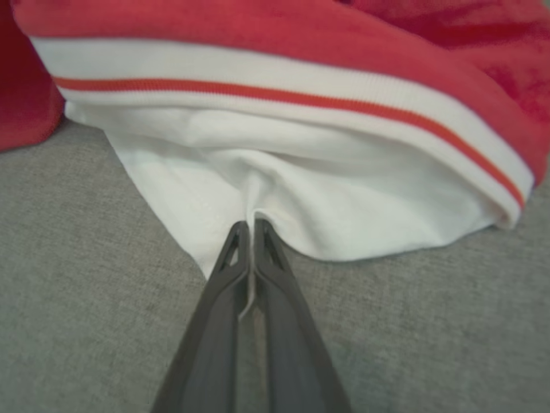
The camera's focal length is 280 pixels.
the spot at x=123, y=110 distance to camera ... 8.8 cm.
viewer distance to the spot at x=525, y=330 ... 8.4 cm.
lens-to-spot at x=330, y=102 distance ... 8.1 cm.
depth of the spot at x=529, y=232 ... 9.2 cm.
the spot at x=213, y=202 distance from lens ... 10.4 cm.
depth to the spot at x=93, y=304 ... 10.0 cm.
